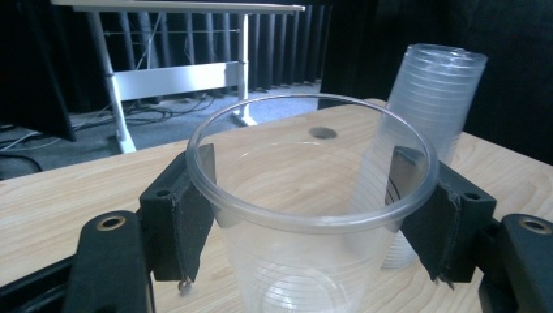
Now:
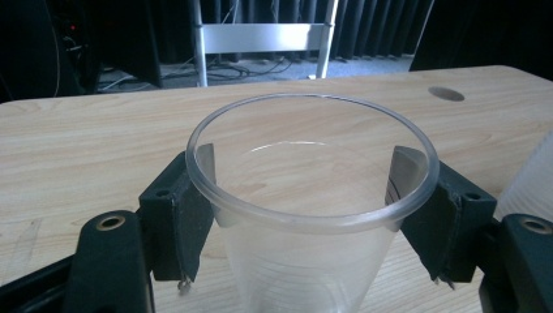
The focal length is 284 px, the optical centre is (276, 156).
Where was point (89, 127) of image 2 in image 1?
out of view
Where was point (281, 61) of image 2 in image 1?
[203, 98]
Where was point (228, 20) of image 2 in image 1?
[142, 65]
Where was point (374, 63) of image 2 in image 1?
[292, 90]
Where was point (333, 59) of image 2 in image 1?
[253, 90]
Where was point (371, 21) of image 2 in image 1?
[282, 54]
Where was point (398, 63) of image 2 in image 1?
[313, 87]
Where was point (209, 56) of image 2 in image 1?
[127, 102]
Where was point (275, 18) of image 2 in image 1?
[191, 60]
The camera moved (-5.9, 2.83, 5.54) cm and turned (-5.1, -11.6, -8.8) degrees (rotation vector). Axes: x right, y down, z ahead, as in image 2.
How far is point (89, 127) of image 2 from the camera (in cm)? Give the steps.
In image 1: out of view, so can't triangulate
Depth ≈ 27.5 cm
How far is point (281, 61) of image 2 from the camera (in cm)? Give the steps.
In image 1: (203, 98)
Lens distortion: small
Without the rotation = (203, 98) rotated by (5.1, 11.6, 8.8) degrees = (272, 67)
Parallax in x = 272 - 281 = -9 px, too small to triangulate
Depth ≈ 220.8 cm
